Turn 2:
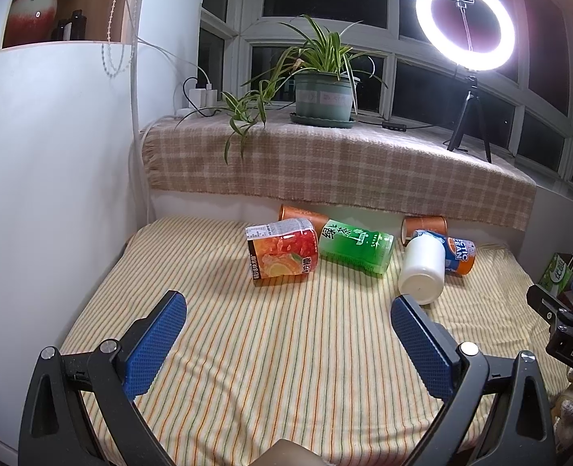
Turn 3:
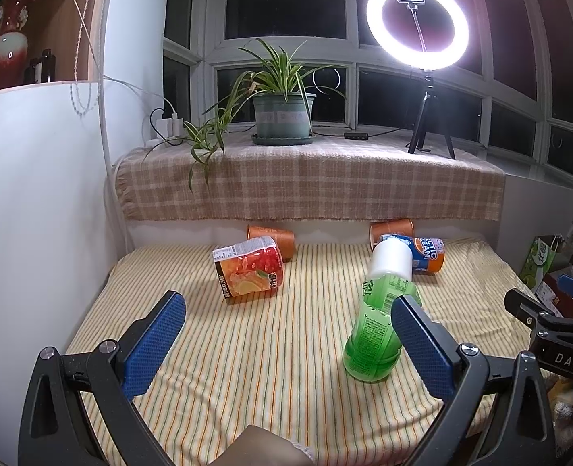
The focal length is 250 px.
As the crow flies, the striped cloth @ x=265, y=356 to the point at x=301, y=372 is 0.051 meters.
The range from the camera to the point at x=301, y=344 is 0.305 meters.
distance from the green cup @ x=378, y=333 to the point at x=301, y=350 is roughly 0.121 meters
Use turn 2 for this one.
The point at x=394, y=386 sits 0.225 meters from the camera.
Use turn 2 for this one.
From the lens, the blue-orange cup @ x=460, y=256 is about 0.361 meters away.
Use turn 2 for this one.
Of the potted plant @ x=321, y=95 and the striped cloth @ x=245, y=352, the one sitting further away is the potted plant.
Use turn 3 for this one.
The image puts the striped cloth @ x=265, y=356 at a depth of 0.288 meters.
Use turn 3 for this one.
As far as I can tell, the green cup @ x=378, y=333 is 0.212 meters from the camera.
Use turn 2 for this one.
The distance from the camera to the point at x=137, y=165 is 0.456 meters.
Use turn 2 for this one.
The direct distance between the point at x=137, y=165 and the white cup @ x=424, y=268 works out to 0.570 meters.
